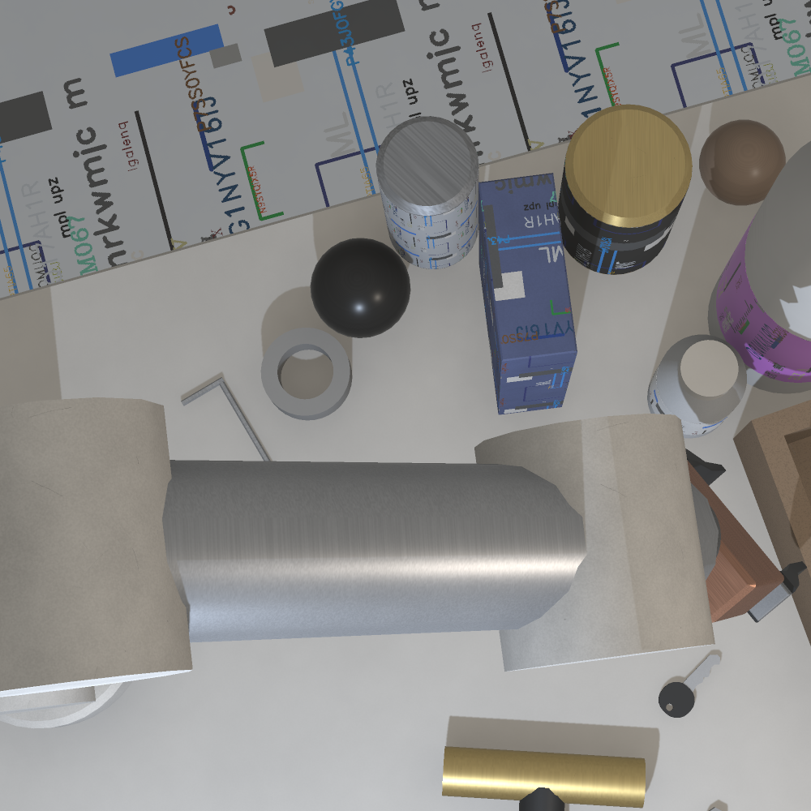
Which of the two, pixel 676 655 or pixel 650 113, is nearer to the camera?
pixel 650 113

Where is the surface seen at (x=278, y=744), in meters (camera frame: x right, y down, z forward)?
(-0.071, 0.191, 1.063)

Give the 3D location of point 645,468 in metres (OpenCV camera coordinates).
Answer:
(0.093, 0.024, 0.730)

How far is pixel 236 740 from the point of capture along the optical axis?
1.064 metres

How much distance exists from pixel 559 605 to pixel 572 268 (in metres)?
0.408

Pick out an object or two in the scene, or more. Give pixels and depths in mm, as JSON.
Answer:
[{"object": "box", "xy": [525, 293], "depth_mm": 911}, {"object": "can", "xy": [430, 190], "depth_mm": 969}]

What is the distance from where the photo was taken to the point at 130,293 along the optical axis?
1.105m

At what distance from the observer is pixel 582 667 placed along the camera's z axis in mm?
1063

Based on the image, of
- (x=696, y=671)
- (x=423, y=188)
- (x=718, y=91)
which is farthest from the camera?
(x=718, y=91)

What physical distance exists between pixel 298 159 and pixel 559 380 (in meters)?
0.835

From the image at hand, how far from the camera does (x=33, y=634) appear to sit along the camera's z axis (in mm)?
603

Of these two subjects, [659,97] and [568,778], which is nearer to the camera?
[568,778]

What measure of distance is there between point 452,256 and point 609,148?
132mm

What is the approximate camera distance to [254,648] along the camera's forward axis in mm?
1072

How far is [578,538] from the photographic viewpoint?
72.0 cm

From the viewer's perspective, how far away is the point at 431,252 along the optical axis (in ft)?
3.457

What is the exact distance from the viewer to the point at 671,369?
1005 mm
